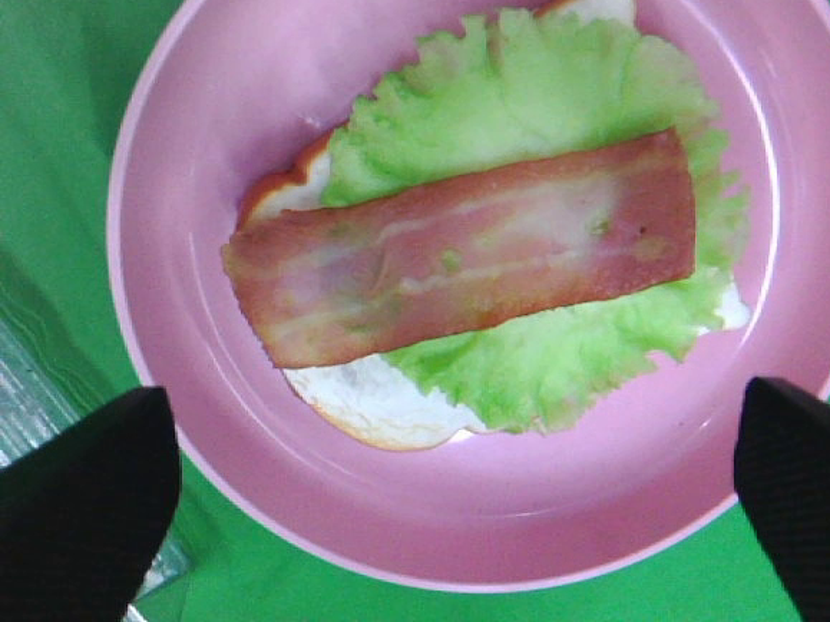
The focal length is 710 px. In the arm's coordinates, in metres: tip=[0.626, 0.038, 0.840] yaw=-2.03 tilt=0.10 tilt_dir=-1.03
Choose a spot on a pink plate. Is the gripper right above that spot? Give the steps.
Pink plate: at (297, 20)
Going straight down, the gripper lands at: (435, 289)
Offset right in the picture ~ -0.036 m
Offset up in the picture ~ 0.069 m
Picture right, in the arm's axes = (cos(yaw), sin(yaw)) = (cos(-2.03), sin(-2.03)) = (-0.443, -0.896)
Picture up, in the arm's axes = (-sin(yaw), cos(yaw)) = (0.896, -0.443)
Move = offset right * picture right + offset up * picture up = -0.036 * (-0.443, -0.896) + 0.069 * (0.896, -0.443) = (0.078, 0.002) m
Target = tip + move = (0.626, 0.038) + (0.078, 0.002) = (0.704, 0.040) m
Distance to move = sqrt(0.078**2 + 0.002**2) = 0.078 m
Lined up (within 0.02 m)? 0.078 >= 0.02, so no
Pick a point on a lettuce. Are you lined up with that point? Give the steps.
Lettuce: at (526, 85)
Going straight down, the gripper lands at: (435, 289)
Offset right in the picture ~ 0.023 m
Offset up in the picture ~ 0.055 m
Picture right, in the arm's axes = (cos(yaw), sin(yaw)) = (cos(-2.03), sin(-2.03)) = (-0.443, -0.896)
Picture up, in the arm's axes = (-sin(yaw), cos(yaw)) = (0.896, -0.443)
Move = offset right * picture right + offset up * picture up = 0.023 * (-0.443, -0.896) + 0.055 * (0.896, -0.443) = (0.039, -0.045) m
Target = tip + move = (0.626, 0.038) + (0.039, -0.045) = (0.665, -0.007) m
Distance to move = sqrt(0.039**2 + (-0.045)**2) = 0.060 m
Lined up (within 0.02 m)? 0.060 >= 0.02, so no
